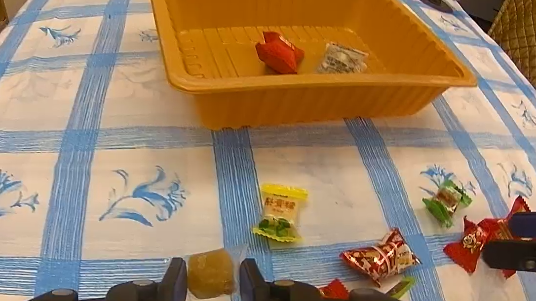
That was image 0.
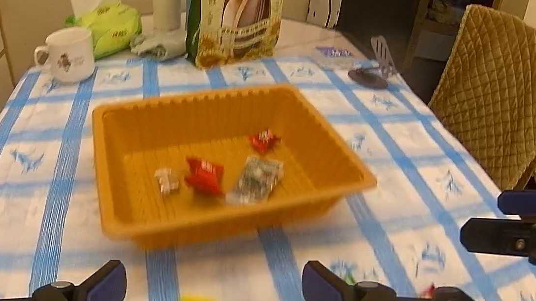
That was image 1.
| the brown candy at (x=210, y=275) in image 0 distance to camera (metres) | 0.137 |
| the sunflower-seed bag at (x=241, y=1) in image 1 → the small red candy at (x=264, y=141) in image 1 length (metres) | 0.303 |
